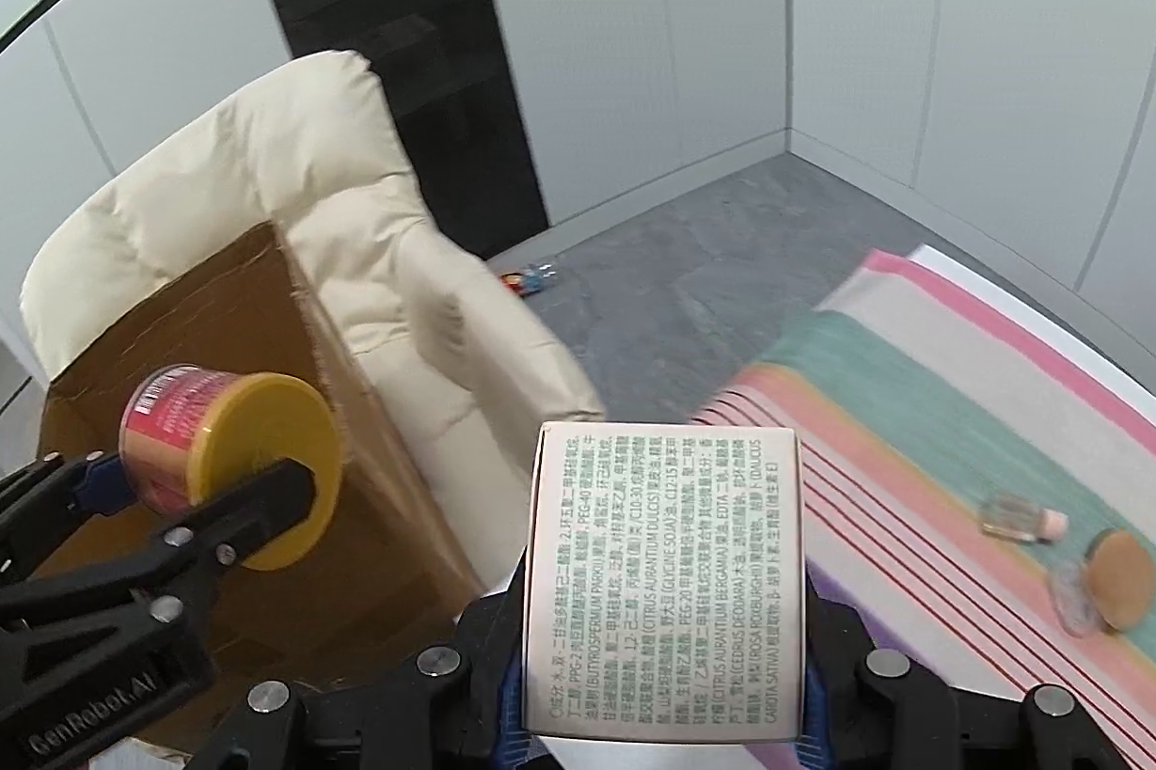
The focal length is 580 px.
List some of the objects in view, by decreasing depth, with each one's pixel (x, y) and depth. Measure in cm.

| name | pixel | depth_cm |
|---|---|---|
| cream leather armchair | [468, 377] | 47.9 |
| small clear bottle | [1005, 515] | 33.5 |
| brown cardboard box | [388, 578] | 27.6 |

